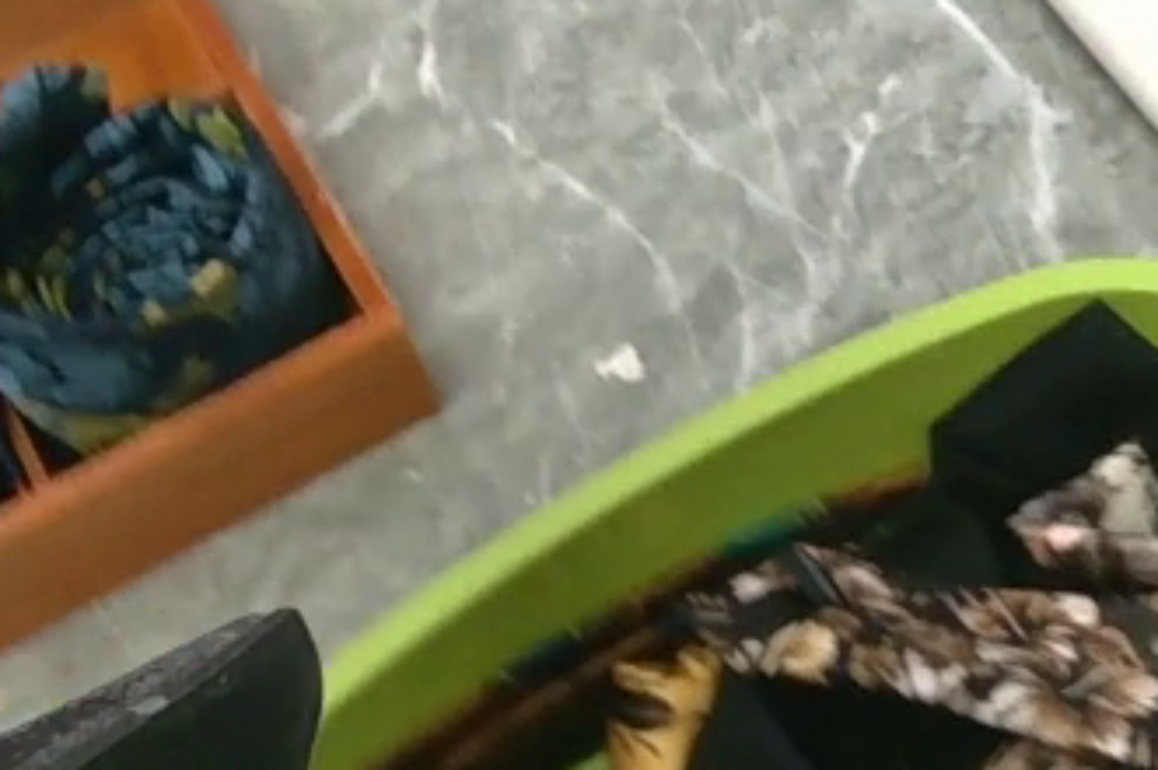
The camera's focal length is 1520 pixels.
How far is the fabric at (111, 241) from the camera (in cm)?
33.8
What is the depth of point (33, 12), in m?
0.44
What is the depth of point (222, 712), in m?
0.13
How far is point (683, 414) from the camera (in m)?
0.41
